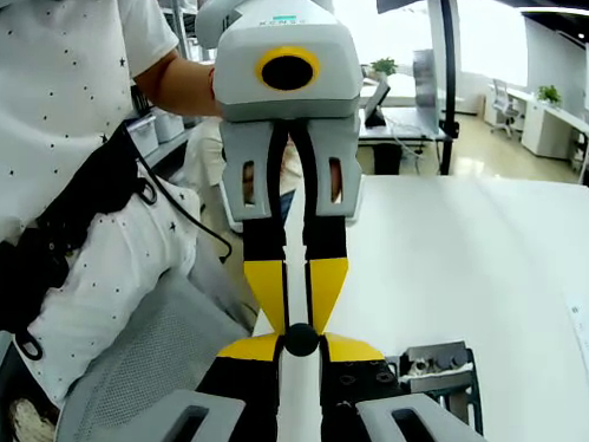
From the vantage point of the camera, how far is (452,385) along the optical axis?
0.20m

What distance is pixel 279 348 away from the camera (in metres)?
0.10

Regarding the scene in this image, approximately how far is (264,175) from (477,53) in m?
4.73

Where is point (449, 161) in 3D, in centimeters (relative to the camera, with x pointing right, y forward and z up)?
(56.1, 77.0, 21.3)

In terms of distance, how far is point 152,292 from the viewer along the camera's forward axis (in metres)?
0.26

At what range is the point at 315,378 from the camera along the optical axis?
0.28 metres

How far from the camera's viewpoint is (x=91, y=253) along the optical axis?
16.4 cm

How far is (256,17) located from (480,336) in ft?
1.43

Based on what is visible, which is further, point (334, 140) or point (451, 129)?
point (451, 129)

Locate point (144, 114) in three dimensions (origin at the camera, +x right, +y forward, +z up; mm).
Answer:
(-1056, 1424, 747)

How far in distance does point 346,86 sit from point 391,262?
14.86 inches

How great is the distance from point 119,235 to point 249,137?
0.16m

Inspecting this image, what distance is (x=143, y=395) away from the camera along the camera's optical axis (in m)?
0.20

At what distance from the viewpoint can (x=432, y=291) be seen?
35.7 cm

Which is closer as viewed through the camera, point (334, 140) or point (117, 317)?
point (334, 140)

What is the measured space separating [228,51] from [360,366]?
134mm

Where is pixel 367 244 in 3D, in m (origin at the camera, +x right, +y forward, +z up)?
(0.141, 0.470, -0.045)

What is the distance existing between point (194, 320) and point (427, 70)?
0.83 meters

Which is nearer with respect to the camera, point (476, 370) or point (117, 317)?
point (117, 317)

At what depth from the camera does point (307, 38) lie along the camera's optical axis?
79 millimetres

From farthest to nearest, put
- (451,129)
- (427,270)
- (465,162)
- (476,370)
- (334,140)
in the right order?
(465,162), (451,129), (427,270), (476,370), (334,140)

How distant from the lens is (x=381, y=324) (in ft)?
1.09

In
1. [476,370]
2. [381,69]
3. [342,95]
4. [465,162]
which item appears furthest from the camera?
[381,69]
